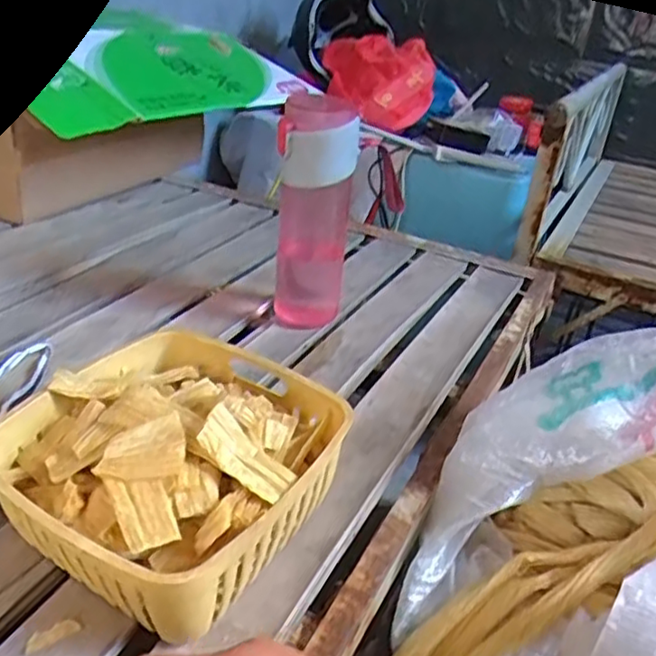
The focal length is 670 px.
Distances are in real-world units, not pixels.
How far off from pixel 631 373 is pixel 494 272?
0.370 metres

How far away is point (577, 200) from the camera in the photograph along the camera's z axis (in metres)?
1.381

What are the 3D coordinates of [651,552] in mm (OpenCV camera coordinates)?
(226, 157, 470)

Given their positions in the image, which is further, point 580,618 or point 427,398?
point 427,398

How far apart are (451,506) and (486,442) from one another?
0.177ft

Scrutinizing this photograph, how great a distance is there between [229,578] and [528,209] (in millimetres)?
799

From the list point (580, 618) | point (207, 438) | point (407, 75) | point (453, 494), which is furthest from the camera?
point (407, 75)

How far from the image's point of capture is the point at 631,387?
1.574 ft

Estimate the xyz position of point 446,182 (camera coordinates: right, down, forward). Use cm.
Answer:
(22.7, -27.9, 128.3)

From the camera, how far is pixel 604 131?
55.38 inches

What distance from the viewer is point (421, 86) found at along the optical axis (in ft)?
4.482

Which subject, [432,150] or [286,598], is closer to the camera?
[286,598]

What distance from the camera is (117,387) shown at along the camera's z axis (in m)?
0.447

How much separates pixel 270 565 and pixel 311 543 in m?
0.035

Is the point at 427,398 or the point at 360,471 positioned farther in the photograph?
the point at 427,398

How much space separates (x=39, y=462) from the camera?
41.3 centimetres

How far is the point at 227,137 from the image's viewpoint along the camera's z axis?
150.9cm

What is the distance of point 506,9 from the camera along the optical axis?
1.413 metres

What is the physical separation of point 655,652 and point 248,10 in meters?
1.398

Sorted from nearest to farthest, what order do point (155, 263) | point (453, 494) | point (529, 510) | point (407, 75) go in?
point (453, 494) → point (529, 510) → point (155, 263) → point (407, 75)

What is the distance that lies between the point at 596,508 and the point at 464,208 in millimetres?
874

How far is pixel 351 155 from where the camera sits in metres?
0.605

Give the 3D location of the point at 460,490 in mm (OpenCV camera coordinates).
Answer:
(98, 120, 497)
